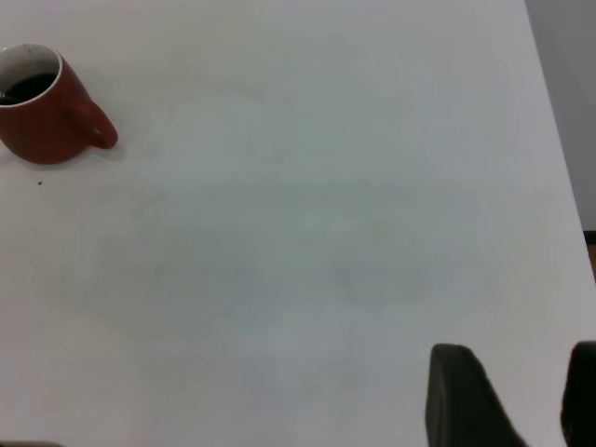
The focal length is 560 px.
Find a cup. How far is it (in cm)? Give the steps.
Pixel: (42, 117)
Edges: (59, 53), (59, 162)
Span in the image = 162 - 53 = 109 px
True span: about 10.9 cm
Depth = focal length * true span / span in the image = 560 * 10.9 / 109 = 56.0 cm
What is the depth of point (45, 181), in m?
0.571
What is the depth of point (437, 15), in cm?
68.1
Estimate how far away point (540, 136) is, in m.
0.591
